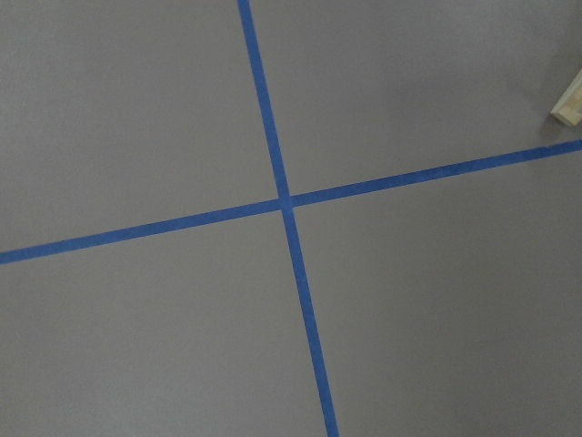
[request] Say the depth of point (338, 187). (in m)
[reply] Approx. 0.370 metres.
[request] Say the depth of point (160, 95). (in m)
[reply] Approx. 0.369 metres.
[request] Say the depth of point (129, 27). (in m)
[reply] Approx. 0.367 metres.
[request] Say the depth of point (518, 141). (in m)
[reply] Approx. 0.370 metres.
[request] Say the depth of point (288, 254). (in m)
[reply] Approx. 0.370 metres.
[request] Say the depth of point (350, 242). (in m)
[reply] Approx. 0.371 metres.
